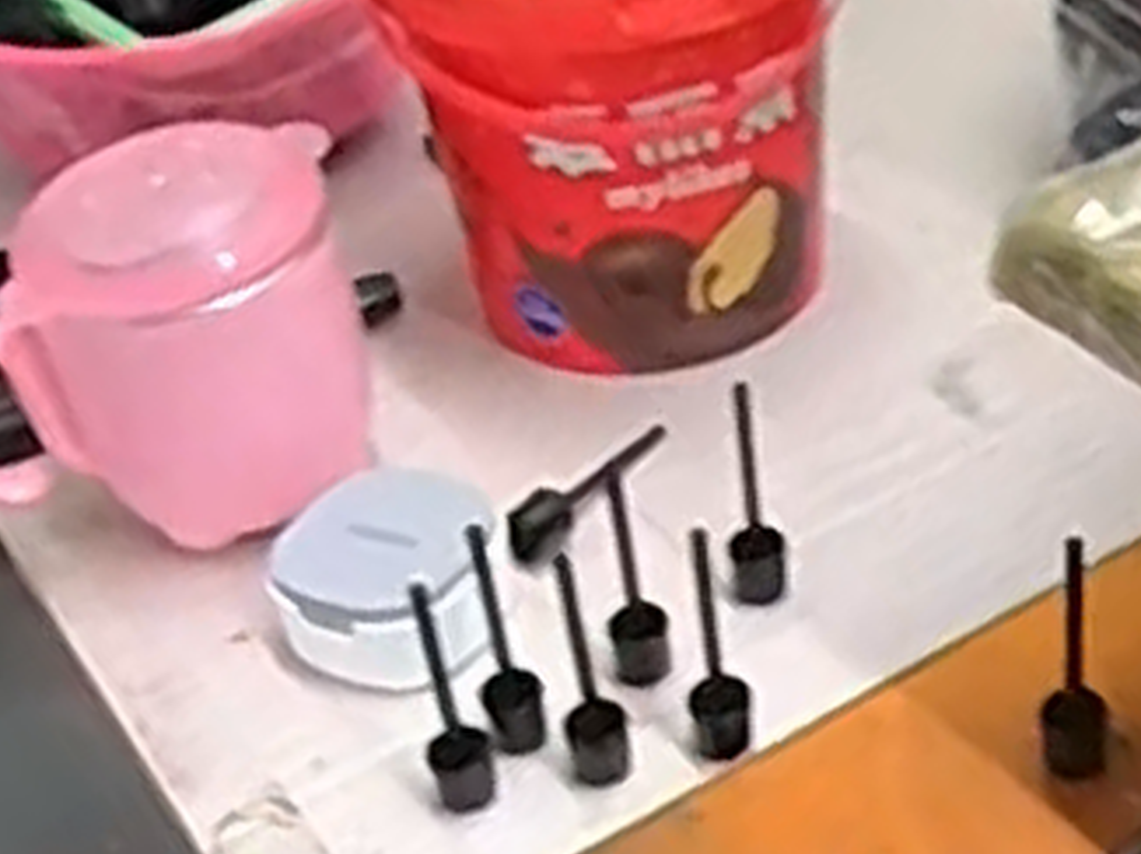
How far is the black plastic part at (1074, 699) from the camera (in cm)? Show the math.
Endpoints: (1075, 535), (1074, 783)
Physical size ≈ 5.3 cm
Size in the image = √((1075 − 1074)² + (783 − 535)²) = 248 px
Focal length ≈ 2000 px
Distance = focal length × physical size ÷ size in the image = 2000 × 5.3 ÷ 248 = 42.7 cm
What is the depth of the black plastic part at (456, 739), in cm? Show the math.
Endpoints: (412, 584), (475, 812)
Physical size ≈ 5.3 cm
Size in the image = √((475 − 412)² + (812 − 584)²) = 237 px
Distance = focal length × physical size ÷ size in the image = 2000 × 5.3 ÷ 237 = 44.7 cm
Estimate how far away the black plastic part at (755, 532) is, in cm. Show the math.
Endpoints: (747, 382), (758, 607)
Physical size ≈ 5.5 cm
Size in the image = √((758 − 747)² + (607 − 382)²) = 225 px
Distance = focal length × physical size ÷ size in the image = 2000 × 5.5 ÷ 225 = 48.9 cm
